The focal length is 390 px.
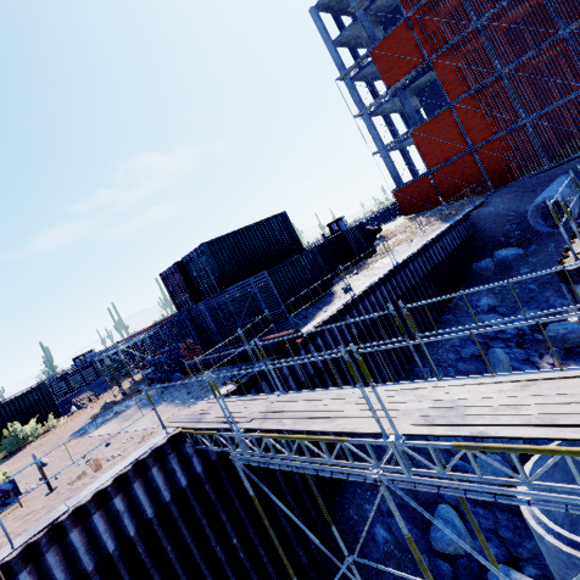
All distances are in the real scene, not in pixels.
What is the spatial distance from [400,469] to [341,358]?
31.5 feet

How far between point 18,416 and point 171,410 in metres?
15.7

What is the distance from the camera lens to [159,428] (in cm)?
1162

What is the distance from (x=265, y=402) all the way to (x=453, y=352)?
11.8 m

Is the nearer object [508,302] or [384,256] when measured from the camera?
[508,302]

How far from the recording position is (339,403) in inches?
287

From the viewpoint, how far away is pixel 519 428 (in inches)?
179

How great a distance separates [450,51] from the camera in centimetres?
3003

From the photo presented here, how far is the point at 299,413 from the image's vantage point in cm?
772

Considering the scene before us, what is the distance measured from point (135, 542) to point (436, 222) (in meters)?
24.7

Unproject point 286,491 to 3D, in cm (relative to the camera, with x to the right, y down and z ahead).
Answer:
(-13, 599, 1210)

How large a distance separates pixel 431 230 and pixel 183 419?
20.7m

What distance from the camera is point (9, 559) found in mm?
7688

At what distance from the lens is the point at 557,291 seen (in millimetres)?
19189

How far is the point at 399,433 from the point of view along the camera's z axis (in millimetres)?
5536

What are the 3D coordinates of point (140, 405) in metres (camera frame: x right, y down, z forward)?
(-6.31, 4.79, 16.42)

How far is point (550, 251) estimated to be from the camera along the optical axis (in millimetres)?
21291

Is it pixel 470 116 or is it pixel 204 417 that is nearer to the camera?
pixel 204 417

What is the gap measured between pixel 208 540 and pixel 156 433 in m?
3.04

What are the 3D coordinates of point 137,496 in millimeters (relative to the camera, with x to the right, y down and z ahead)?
(-3666, 4882, 9433)

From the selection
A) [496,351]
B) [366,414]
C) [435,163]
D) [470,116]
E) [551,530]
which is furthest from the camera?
[435,163]

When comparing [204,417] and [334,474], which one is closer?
[334,474]

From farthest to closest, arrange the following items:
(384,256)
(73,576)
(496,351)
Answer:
(384,256) → (496,351) → (73,576)
